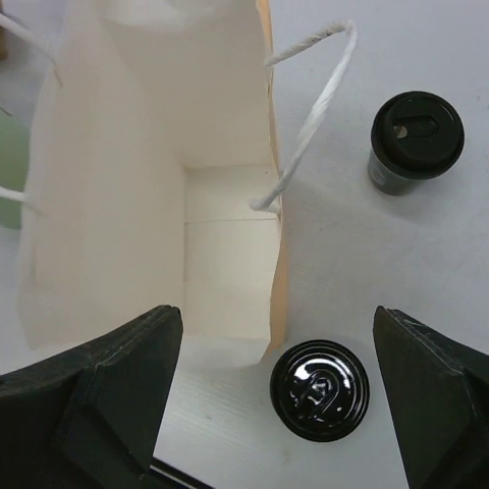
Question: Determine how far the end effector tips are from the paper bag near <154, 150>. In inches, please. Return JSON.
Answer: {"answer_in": 9.8}

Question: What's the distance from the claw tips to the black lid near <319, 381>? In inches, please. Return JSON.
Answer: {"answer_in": 10.1}

